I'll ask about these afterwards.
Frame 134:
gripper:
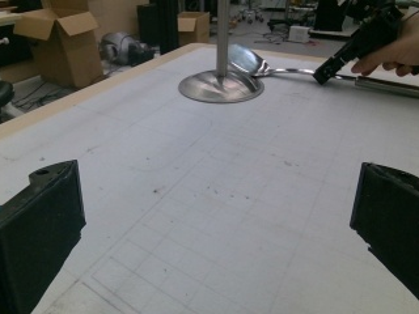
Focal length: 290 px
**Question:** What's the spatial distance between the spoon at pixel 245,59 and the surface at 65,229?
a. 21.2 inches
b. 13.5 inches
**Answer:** a.

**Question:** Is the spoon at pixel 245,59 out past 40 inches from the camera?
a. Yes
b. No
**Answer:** b.

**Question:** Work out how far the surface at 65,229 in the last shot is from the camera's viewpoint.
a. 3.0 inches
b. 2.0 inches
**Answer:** a.

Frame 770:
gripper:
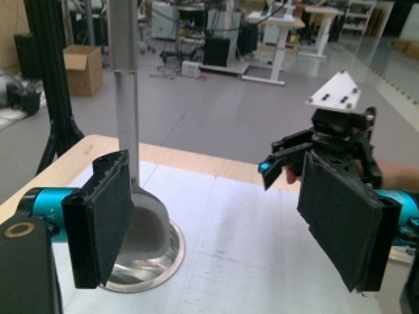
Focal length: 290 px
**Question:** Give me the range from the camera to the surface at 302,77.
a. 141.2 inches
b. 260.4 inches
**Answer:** a.

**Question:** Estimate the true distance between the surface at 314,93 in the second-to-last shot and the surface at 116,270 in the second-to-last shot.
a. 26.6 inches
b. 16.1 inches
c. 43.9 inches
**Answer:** b.

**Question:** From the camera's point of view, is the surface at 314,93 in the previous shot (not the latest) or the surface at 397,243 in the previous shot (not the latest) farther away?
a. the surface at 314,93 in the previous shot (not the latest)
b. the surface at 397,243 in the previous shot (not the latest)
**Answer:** a.

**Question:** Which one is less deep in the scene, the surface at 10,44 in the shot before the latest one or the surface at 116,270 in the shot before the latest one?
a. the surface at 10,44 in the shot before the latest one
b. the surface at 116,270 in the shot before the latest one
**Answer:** b.

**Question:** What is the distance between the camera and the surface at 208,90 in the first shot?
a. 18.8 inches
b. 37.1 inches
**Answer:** a.

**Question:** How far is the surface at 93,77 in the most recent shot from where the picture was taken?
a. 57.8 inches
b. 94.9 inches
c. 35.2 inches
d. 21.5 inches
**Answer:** b.

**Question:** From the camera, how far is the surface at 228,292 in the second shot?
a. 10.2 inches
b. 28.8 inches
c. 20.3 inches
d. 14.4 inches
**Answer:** d.

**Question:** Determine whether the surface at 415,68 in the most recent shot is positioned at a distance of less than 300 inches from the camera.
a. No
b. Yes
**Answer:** b.

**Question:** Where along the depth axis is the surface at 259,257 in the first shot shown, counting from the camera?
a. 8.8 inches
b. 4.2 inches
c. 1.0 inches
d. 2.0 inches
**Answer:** a.

